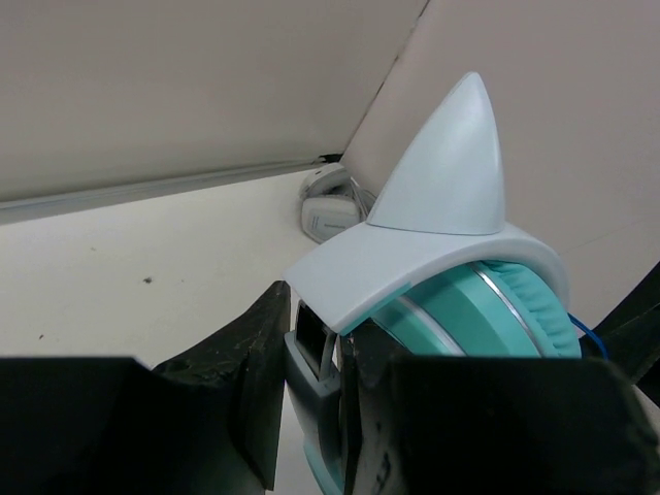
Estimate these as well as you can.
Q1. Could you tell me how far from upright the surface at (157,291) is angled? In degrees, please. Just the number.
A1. 90

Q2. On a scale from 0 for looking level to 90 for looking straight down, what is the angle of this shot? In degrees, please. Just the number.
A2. 42

